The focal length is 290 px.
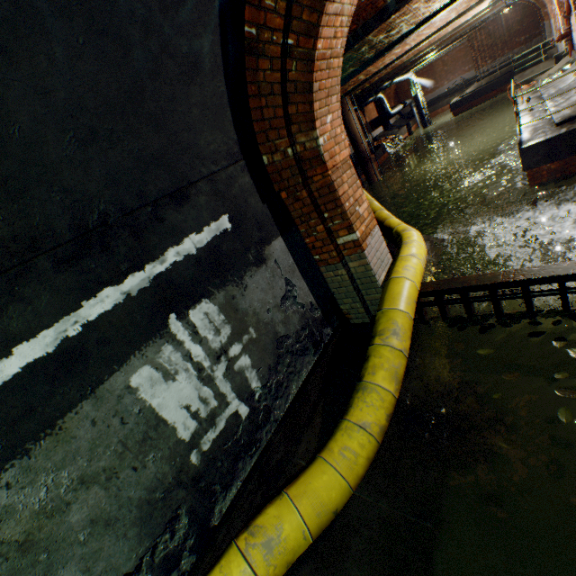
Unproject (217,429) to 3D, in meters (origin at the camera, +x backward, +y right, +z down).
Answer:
(-2.62, -0.64, 1.29)

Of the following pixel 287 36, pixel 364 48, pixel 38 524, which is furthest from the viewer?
pixel 364 48

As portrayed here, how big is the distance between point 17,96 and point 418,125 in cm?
4277

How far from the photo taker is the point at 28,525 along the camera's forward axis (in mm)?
1675

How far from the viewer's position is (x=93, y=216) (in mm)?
2010

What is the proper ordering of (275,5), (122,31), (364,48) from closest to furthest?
(122,31) → (275,5) → (364,48)

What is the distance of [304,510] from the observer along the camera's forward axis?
232 centimetres

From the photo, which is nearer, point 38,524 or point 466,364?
point 38,524

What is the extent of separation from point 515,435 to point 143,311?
3.40 meters

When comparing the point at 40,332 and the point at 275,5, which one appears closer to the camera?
the point at 40,332

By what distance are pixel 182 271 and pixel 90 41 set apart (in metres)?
1.58

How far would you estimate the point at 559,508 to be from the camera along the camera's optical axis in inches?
82.0

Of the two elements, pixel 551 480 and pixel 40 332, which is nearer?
pixel 40 332

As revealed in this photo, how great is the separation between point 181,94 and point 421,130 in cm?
4178

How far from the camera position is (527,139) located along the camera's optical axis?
838cm

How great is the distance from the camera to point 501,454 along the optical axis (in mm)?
2525

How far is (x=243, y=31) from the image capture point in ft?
8.80

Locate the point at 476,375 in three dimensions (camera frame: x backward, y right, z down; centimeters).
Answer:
(-326, 214, 99)

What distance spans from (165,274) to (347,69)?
12.0 metres

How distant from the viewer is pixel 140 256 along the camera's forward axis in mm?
2277

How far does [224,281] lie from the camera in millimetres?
2877

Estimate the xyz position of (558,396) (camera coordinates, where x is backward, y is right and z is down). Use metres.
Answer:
(-2.69, 2.52, 1.01)

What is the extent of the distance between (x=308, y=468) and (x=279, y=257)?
222 centimetres
